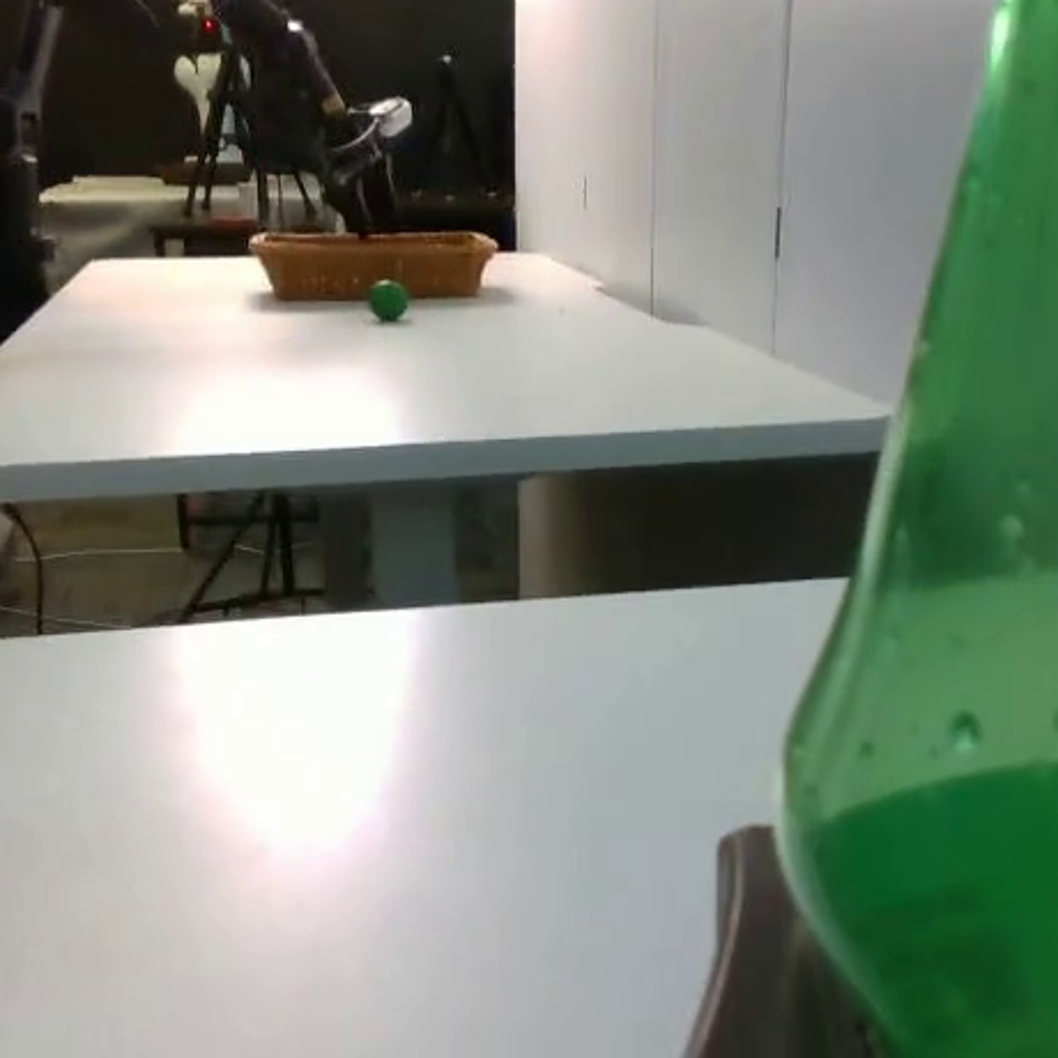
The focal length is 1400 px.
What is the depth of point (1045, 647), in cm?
7.7
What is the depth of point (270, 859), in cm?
42.1
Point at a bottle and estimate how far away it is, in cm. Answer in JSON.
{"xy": [1045, 826], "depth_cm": 7.7}
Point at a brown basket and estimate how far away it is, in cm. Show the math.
Pixel: (309, 265)
Endpoints: (265, 266), (484, 266)
Apparent size = 484 − 265 = 219 px
Actual size ≈ 25.9 cm
Depth = focal length × actual size ÷ apparent size = 1400 × 25.9 ÷ 219 = 165.6 cm
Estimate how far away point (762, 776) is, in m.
0.48
